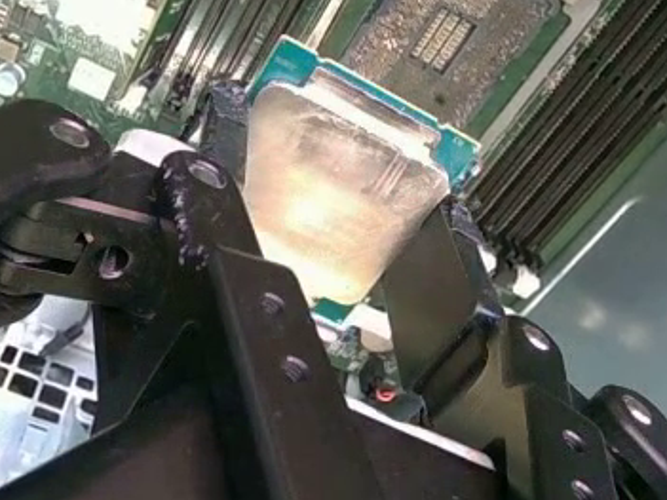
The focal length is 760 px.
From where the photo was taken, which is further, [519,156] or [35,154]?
[519,156]

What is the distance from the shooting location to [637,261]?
0.870ft

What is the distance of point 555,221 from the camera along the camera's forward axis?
286 millimetres

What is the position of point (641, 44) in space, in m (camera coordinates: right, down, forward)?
(0.099, -0.066, 0.247)

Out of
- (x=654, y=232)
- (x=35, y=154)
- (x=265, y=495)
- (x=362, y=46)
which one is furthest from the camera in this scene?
(x=654, y=232)

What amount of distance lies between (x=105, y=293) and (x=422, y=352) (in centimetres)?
5.8

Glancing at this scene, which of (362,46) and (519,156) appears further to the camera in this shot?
(519,156)

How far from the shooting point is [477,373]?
120 mm

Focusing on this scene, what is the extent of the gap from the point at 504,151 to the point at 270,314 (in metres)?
0.202

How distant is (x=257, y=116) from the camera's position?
0.137 metres

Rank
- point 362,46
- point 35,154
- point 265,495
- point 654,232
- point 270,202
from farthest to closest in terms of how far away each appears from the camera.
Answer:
point 654,232 > point 362,46 > point 270,202 > point 35,154 > point 265,495

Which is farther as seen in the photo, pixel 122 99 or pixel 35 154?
pixel 122 99

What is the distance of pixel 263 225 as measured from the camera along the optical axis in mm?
148

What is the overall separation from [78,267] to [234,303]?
0.100 ft

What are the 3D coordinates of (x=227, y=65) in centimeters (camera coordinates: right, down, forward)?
(-3.5, -6.1, 24.5)

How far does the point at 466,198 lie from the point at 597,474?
0.197 m

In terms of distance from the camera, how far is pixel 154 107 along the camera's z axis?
0.826 ft

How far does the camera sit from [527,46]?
0.810 ft

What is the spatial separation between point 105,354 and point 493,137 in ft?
0.629

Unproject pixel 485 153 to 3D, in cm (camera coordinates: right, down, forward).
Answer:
(5.3, -3.4, 27.0)

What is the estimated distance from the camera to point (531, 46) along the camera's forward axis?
0.815 feet

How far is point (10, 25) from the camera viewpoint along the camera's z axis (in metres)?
0.234

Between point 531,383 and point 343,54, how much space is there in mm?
160
